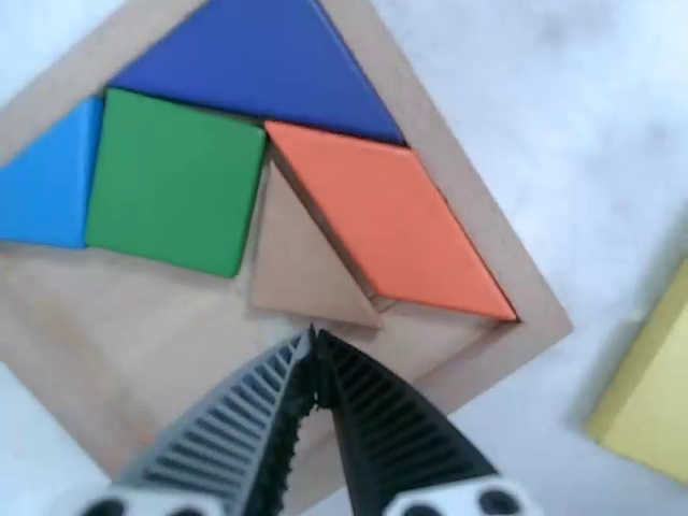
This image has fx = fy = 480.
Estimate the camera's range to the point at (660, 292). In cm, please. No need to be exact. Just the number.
12
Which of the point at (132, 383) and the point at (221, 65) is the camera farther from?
point at (132, 383)
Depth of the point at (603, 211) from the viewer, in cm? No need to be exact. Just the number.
12
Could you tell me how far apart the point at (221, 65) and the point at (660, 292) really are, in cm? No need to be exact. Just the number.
12
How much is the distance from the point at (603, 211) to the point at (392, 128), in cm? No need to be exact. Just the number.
6
